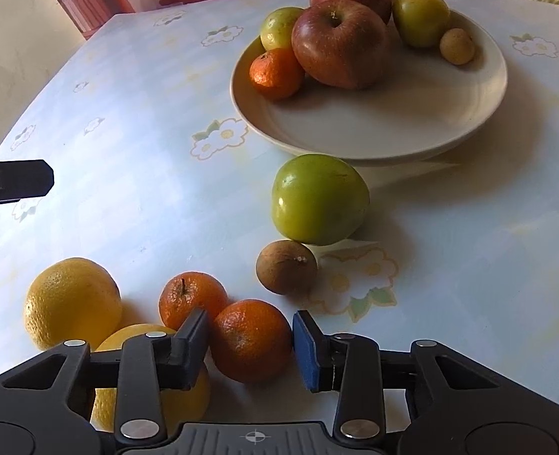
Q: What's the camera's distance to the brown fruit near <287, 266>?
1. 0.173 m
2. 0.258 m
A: 1
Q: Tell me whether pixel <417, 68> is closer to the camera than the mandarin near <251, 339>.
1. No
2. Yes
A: 1
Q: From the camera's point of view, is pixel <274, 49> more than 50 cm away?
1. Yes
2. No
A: 2
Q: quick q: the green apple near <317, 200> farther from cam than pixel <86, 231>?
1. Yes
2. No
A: 2
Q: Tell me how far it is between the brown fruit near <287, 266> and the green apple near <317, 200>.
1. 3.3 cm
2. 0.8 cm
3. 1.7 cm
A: 1
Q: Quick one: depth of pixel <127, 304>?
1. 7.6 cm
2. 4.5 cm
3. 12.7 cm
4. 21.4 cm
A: 4
